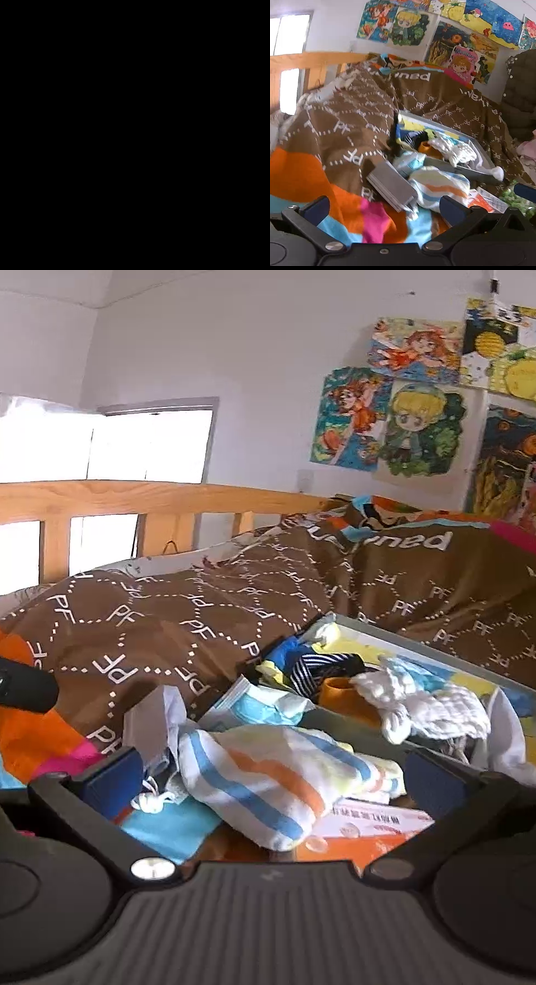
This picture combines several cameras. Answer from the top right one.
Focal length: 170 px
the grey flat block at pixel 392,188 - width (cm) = 4.6
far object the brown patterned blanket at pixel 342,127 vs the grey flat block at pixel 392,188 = brown patterned blanket
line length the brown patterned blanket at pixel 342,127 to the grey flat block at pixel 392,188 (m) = 0.153
